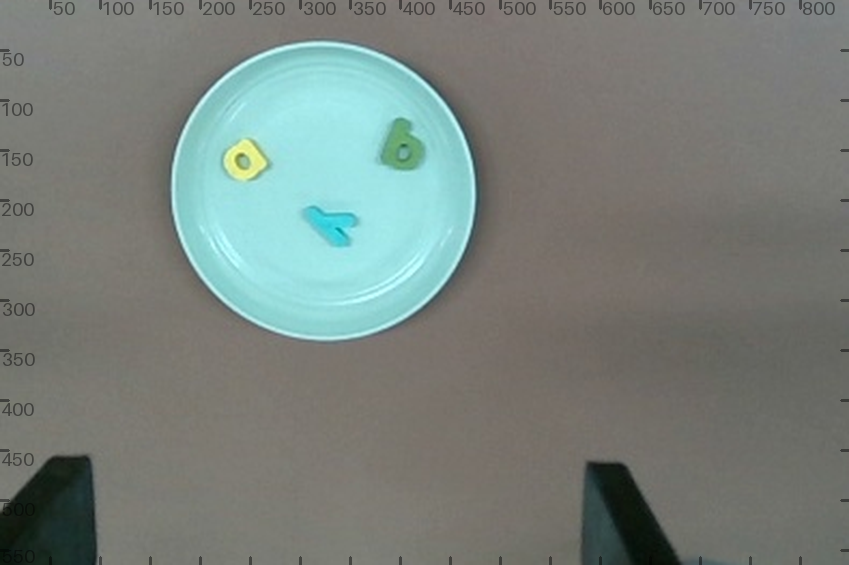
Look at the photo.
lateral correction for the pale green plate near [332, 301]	left
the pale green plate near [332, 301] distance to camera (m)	0.571
